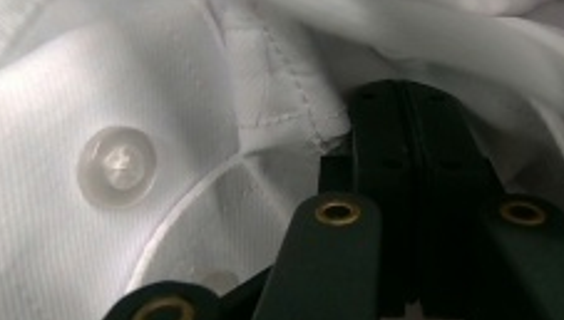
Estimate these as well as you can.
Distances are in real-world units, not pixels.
Could you work out the distance between point 262,132 and point 200,313?

62 millimetres

how far is it point 249,16 to point 334,246

69 millimetres

For this image, determine the depth of point 368,214.

69 millimetres

How far away does point 341,207 sit from the point where this was shot?

72 millimetres

Estimate depth: point 249,169.

119 millimetres

